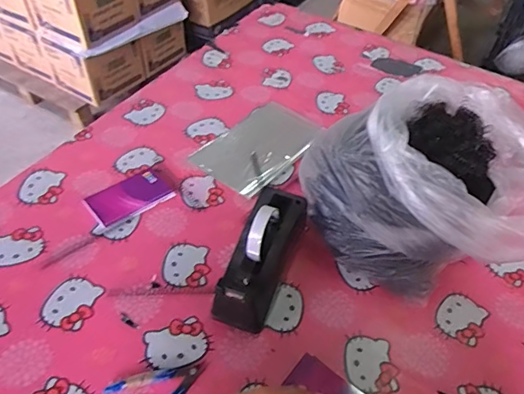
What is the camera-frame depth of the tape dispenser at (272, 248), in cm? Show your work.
Edges: (286, 192), (231, 327)
Actual size parallel to the image plane ~ 21.3 cm
Apparent size = sqrt((286 - 231)**2 + (327 - 192)**2) = 146 px
Focal length ~ 450 px
Depth = focal length * actual size / apparent size = 450 * 21.3 / 146 = 65.7 cm
